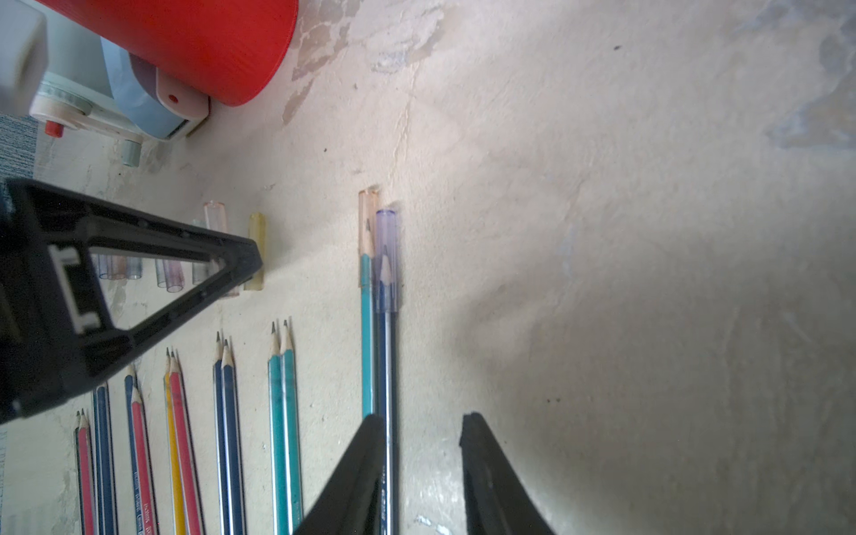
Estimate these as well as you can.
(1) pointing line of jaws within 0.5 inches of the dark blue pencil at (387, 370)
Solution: no
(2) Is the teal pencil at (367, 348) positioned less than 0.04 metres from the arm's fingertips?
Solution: no
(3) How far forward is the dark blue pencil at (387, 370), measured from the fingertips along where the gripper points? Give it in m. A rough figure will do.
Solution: 0.05 metres
